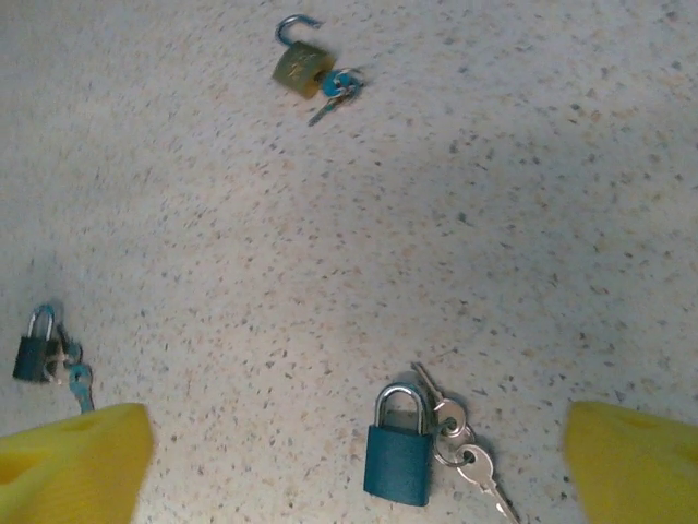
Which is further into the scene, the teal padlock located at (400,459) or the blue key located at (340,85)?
Of the teal padlock located at (400,459) and the blue key located at (340,85), the one with the larger depth is the blue key.

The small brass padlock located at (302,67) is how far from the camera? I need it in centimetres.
Looking through the camera, the small brass padlock located at (302,67) is about 21.6 cm away.

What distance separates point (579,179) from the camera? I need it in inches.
The estimated depth of point (579,179) from the camera is 6.2 in.

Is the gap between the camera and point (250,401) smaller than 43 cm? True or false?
true

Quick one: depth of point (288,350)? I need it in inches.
The z-distance from the camera to point (288,350) is 7.9 in.

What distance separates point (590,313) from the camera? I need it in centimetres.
The range from the camera to point (590,313) is 14.7 cm.

